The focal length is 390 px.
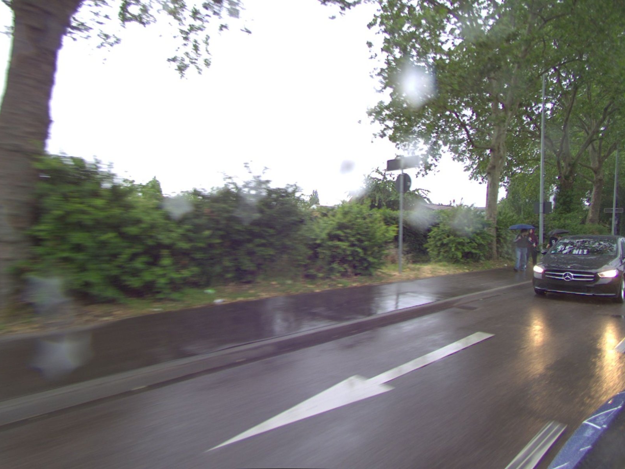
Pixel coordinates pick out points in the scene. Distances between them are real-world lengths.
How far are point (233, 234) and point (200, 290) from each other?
3.99 ft

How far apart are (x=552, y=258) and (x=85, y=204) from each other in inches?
411

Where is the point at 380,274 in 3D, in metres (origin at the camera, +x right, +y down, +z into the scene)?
(1.89, 1.08, 11.08)

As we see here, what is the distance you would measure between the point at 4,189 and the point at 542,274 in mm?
11324

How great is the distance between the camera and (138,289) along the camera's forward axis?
6.65 meters

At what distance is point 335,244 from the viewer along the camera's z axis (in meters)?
9.95

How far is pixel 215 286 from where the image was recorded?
7.59 m

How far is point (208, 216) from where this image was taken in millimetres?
8026

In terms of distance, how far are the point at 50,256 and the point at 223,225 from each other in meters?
3.08

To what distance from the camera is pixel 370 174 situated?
44.4 m

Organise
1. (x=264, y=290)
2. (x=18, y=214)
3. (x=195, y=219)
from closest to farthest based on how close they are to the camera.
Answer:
1. (x=18, y=214)
2. (x=195, y=219)
3. (x=264, y=290)

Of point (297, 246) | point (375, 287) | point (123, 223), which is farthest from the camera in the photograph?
point (375, 287)

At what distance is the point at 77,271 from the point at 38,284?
0.52 meters

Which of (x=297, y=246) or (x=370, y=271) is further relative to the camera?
(x=370, y=271)

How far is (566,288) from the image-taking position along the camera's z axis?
9595mm

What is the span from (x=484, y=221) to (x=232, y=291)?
1213 cm

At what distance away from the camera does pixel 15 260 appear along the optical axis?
16.5ft

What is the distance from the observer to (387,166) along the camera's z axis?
483 inches

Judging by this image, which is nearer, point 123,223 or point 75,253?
point 75,253

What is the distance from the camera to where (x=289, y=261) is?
9.80 metres

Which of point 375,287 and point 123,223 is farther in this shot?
point 375,287

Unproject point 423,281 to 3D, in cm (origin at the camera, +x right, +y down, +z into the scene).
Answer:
(304, 124, 1096)

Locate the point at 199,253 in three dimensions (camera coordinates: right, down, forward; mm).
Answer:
(-2148, 349, 7225)
